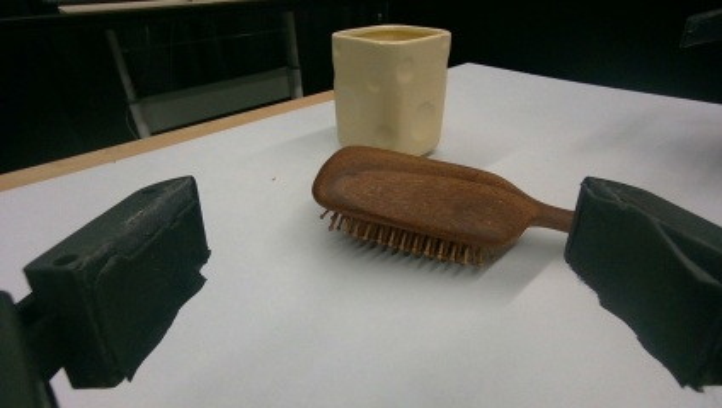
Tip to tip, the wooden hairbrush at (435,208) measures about 128 millimetres.
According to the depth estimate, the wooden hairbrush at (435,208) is 213 millimetres from the camera.
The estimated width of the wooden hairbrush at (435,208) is 64 millimetres.
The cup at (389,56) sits 280 millimetres from the camera.
